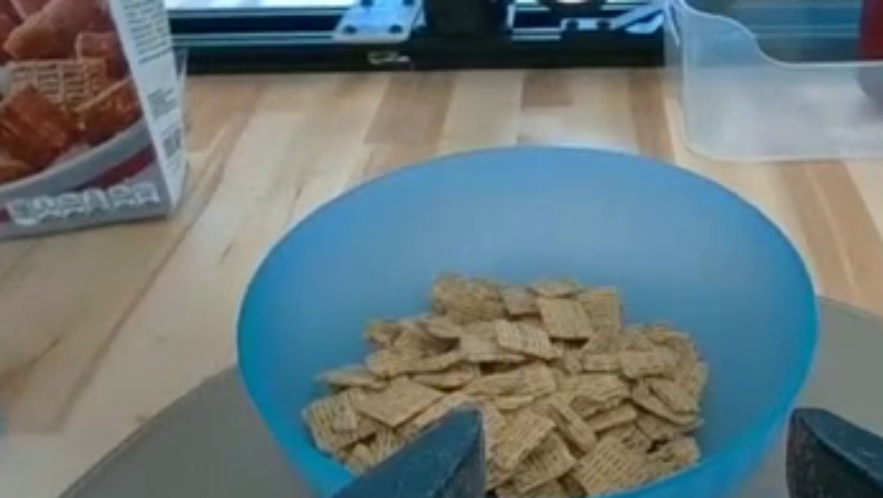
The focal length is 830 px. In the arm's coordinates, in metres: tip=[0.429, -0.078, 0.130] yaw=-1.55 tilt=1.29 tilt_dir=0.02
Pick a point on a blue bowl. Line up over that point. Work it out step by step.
Blue bowl: at (532, 358)
Going straight down, the gripper lands: below the image
Offset right in the image ≈ -0.022 m
Offset up in the image ≈ 0.138 m
Image right, in the arm's axes = (cos(yaw), sin(yaw)) = (cos(-1.55), sin(-1.55)) = (0.021, -1.000)
Image up, in the arm's axes = (-sin(yaw), cos(yaw)) = (1.000, 0.021)
Move = offset right * image right + offset up * image up = -0.022 * (0.021, -1.000) + 0.138 * (1.000, 0.021) = (0.138, 0.025) m
Target = tip + move = (0.429, -0.078) + (0.138, 0.025) = (0.567, -0.053) m
Length of the move = sqrt(0.138^2 + 0.025^2) = 0.140 m
Lined up before moving (within 0.02 m)? 0.140 >= 0.02, so no
